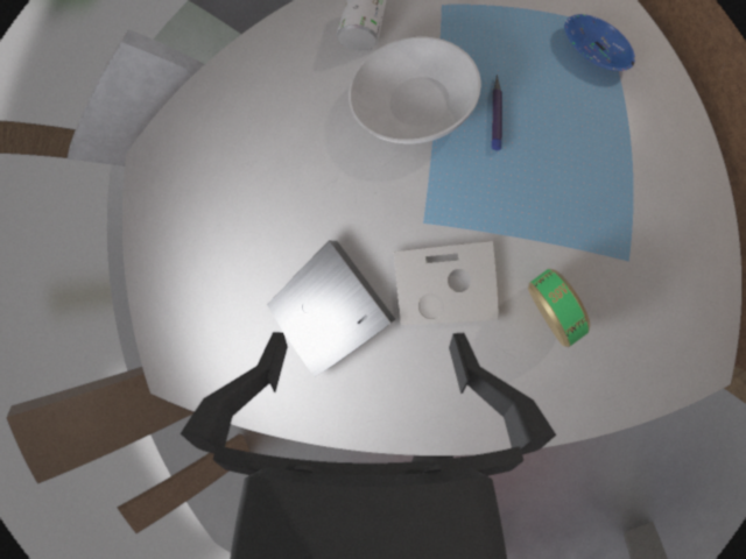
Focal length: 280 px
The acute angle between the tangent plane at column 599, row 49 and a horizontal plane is 2 degrees.
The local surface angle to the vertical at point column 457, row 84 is 56 degrees.
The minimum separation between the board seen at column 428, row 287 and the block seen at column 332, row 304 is 0.4 inches.
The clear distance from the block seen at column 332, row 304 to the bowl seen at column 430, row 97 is 5.9 inches.
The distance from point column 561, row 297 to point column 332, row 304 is 10.9 inches.
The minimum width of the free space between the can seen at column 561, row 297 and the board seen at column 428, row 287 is 1.5 inches.
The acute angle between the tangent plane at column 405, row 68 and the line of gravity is 55 degrees.
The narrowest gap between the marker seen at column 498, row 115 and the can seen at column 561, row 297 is 6.1 inches.
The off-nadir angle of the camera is 22 degrees.
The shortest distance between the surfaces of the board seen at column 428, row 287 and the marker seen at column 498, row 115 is 4.6 inches.
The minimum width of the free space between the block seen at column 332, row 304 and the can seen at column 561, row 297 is 6.7 inches.
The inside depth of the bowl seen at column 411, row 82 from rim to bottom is 1.8 inches.
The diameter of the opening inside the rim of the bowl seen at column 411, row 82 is 6.5 inches.
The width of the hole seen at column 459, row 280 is 1.1 inches.
